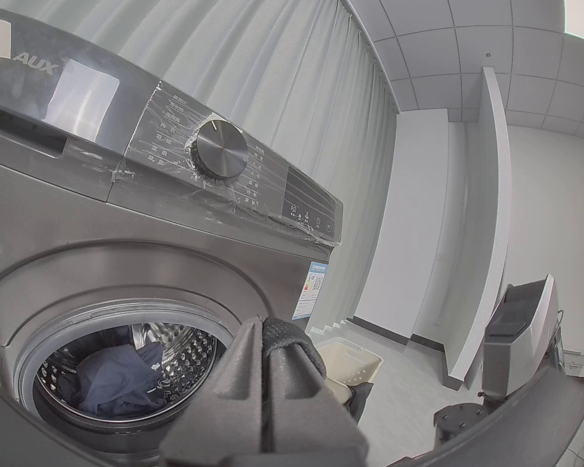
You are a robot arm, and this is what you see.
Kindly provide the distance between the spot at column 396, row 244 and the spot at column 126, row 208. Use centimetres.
250.4
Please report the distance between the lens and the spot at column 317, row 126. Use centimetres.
114.5
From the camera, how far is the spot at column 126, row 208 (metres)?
0.133
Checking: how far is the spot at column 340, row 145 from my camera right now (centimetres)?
137.6
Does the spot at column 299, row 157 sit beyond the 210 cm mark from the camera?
No
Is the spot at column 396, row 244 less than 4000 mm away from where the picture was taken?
Yes
